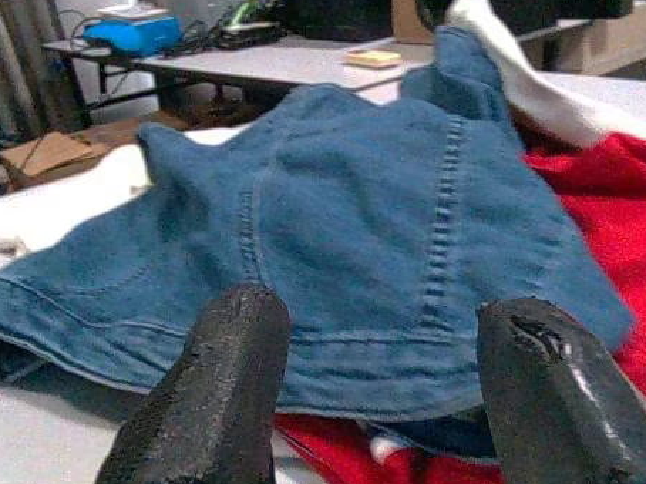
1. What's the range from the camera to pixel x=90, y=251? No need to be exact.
Roughly 0.33 metres.
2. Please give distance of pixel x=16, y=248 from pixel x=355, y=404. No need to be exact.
Best guess: 0.36 metres.
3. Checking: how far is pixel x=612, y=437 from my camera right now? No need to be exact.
I'd estimate 0.06 metres.
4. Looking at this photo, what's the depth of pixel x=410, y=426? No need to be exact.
Approximately 0.20 metres.
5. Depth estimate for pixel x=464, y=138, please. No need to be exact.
0.30 metres from the camera.
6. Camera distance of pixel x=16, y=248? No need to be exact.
Its depth is about 0.46 metres.
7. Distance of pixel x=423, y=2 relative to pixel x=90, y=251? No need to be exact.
Best guess: 0.97 metres.
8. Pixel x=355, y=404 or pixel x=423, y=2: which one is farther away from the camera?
Pixel x=423, y=2 is further away.
